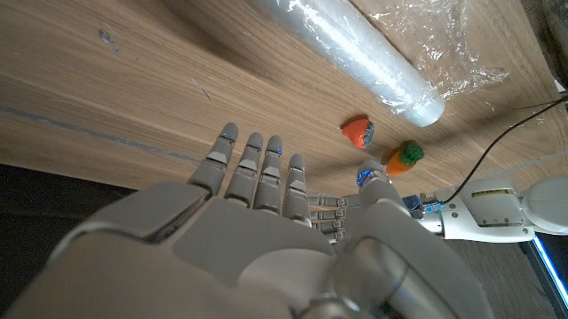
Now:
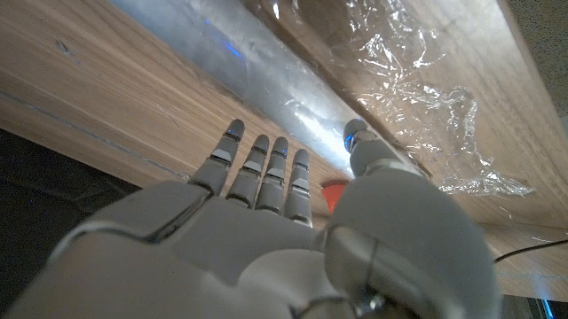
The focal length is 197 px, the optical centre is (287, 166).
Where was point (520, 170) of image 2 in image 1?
[498, 59]
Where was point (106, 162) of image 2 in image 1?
[120, 171]
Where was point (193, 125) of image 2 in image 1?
[225, 93]
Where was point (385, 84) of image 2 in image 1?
[400, 3]
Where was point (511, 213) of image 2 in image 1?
[493, 105]
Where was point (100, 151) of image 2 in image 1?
[116, 158]
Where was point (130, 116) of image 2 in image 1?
[160, 101]
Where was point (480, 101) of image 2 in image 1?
[469, 1]
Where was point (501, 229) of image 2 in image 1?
[487, 124]
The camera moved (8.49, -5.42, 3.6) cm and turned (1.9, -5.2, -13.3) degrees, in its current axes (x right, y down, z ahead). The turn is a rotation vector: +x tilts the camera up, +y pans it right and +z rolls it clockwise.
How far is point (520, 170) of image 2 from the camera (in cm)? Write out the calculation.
Match in image 1: (498, 59)
Lens distortion: small, but non-square pixels can throw off triangulation
Estimated depth ≈ 19.1 cm
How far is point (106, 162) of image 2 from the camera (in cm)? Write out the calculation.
Match in image 1: (120, 171)
Lens distortion: small
Corrected for the turn = (120, 171) rotated by (-1.9, 5.2, 13.3) degrees = (151, 143)
Disparity in x = 151 - 106 = 45 px
Pixels from centre = 151 - 287 = -136 px
Depth = (focal length · move right - pixels from centre · move ahead) / disparity = (197 · 8.49 - (-136) · 3.6) / 45 = (1672.53 - (-489.6)) / 45 = 2162.13 / 45 = 48.0 cm
